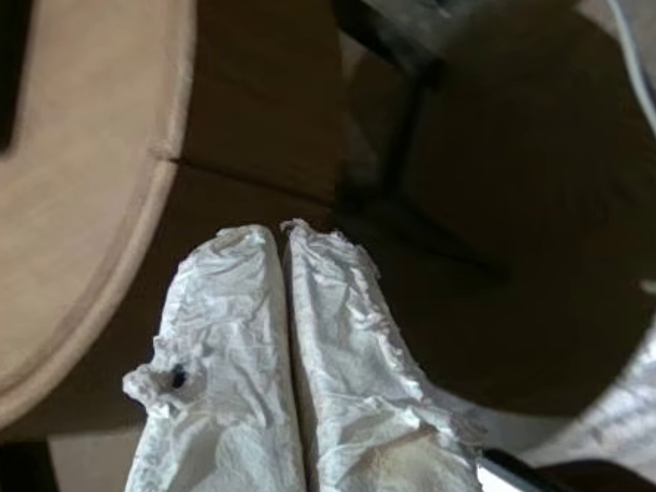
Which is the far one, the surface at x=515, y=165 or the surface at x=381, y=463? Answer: The surface at x=515, y=165
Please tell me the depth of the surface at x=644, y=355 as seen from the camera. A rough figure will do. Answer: 0.87 m
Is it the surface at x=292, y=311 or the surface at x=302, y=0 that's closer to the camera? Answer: The surface at x=292, y=311
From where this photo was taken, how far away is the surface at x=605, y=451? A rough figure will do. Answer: 0.88 m
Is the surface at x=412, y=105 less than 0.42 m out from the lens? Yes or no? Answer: No
